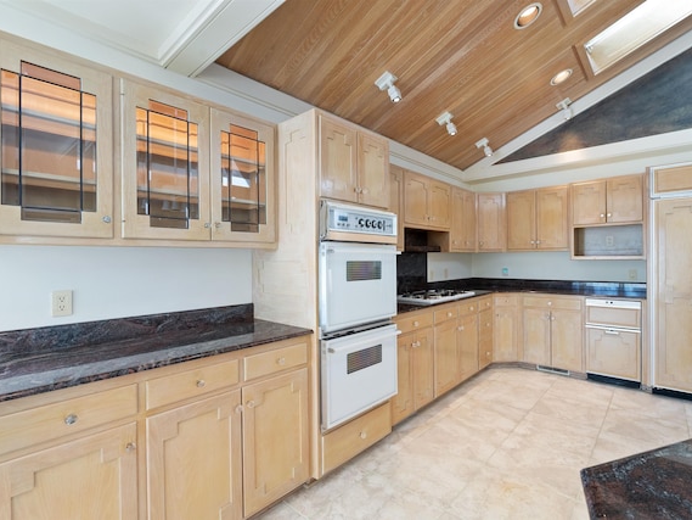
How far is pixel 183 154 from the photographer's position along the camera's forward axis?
1901 millimetres

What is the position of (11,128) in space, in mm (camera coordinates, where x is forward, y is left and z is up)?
(1444, 1346, 531)

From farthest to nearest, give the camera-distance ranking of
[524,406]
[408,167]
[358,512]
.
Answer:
[408,167]
[524,406]
[358,512]

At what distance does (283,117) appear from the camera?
2705mm

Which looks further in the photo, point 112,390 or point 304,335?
point 304,335

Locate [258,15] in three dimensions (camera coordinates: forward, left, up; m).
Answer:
(1.70, 0.43, 1.20)

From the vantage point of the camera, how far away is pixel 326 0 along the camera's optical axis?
2.05 metres

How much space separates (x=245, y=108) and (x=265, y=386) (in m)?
1.88

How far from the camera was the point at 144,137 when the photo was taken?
1.77 metres

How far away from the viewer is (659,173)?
10.3 feet

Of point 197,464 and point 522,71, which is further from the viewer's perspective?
point 522,71

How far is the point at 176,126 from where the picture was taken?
1875 millimetres

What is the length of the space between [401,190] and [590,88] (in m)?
2.65

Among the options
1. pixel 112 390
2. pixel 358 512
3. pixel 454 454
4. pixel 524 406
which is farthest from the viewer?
pixel 524 406

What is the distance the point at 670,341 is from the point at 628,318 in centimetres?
38

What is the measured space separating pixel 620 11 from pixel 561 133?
1559 mm

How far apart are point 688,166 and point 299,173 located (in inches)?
141

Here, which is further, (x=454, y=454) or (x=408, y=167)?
(x=408, y=167)

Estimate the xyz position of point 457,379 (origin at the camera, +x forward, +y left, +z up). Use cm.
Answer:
(346, -116, -123)

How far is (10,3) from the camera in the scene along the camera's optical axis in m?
1.64

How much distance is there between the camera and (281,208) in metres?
2.28

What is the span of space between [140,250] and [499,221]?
4.11 m

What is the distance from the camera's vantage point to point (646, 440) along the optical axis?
96.4 inches
